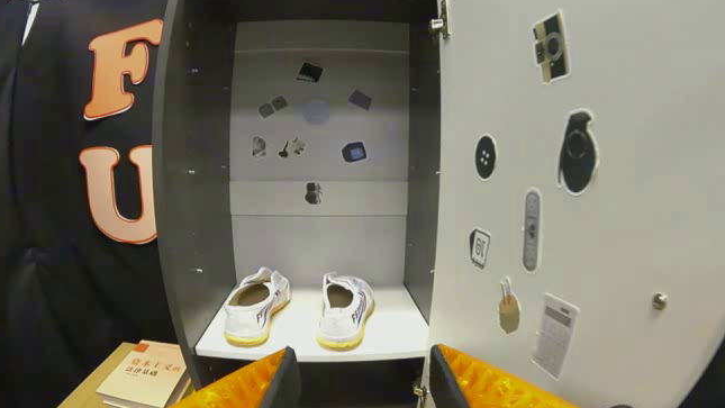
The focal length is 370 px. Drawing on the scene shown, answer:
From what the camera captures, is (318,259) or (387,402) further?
(318,259)

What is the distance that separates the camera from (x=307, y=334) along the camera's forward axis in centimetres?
49.9

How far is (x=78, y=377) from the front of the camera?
2.289ft

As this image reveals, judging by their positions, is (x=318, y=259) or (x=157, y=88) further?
(x=318, y=259)

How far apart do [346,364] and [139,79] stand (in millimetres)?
852

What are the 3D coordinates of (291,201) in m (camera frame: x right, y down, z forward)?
(-0.133, -0.005, 0.681)

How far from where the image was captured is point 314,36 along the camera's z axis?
65.1 cm

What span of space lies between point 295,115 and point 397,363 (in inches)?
23.39

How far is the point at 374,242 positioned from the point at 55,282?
0.852 m

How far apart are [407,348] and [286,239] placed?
0.344 meters

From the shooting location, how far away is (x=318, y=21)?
2.121ft

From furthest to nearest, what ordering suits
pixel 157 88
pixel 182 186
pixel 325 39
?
pixel 325 39
pixel 182 186
pixel 157 88

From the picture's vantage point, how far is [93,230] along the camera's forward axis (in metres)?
0.719

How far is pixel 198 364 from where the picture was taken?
0.441 meters

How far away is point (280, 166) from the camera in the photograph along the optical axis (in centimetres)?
67.4

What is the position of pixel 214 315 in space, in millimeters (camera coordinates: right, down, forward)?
(-236, 205, 531)

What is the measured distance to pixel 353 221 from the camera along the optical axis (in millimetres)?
698

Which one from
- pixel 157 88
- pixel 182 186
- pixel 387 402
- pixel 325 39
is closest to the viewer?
pixel 157 88

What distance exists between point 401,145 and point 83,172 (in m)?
0.749

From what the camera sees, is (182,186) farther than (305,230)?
No

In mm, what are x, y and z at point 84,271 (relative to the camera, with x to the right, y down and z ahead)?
(-698, 198, 721)

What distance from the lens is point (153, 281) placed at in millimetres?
750

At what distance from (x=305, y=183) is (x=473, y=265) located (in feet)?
1.433
